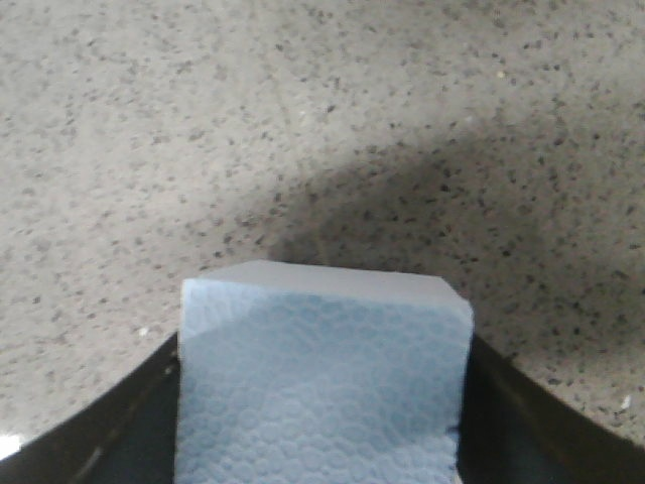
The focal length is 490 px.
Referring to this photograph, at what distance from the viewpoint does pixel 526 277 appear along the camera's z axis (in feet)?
0.51

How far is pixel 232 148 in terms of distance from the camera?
0.17m

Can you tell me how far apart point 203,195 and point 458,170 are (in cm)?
8.6

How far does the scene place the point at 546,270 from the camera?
0.508ft

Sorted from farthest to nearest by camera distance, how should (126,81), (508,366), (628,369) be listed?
1. (126,81)
2. (628,369)
3. (508,366)

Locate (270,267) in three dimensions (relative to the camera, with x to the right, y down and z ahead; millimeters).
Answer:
(-14, 11, 145)

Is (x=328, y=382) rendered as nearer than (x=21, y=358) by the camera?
Yes

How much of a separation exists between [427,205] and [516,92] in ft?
0.14

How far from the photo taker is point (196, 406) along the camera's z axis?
0.335 ft

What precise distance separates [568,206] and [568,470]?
0.351ft

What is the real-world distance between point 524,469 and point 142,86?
0.527ft

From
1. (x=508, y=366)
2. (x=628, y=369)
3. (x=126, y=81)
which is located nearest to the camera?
(x=508, y=366)

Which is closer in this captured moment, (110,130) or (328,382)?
(328,382)

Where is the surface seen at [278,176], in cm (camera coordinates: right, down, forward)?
(-1.4, -1.8, 16.8)

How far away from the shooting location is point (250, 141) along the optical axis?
0.554ft

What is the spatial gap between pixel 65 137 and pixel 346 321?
13.7cm

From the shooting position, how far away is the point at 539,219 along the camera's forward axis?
0.507ft

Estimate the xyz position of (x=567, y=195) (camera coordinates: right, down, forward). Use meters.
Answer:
(0.076, -0.011, 0.153)

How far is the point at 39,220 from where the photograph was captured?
18.3cm

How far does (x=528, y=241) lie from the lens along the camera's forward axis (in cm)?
15.5

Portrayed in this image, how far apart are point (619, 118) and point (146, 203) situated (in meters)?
0.15

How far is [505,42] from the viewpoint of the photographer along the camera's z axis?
6.07 inches
